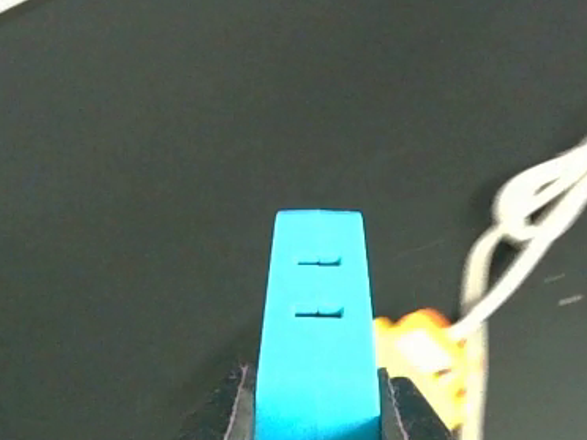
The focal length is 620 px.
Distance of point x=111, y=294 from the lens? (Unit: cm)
About 39.6 centimetres
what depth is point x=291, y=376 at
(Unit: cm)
About 8.4 centimetres
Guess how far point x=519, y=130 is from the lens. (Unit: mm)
About 483 millimetres
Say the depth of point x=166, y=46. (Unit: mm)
About 516 millimetres
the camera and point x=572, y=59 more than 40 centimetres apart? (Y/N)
Y
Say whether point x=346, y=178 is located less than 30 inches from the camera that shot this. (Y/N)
Y
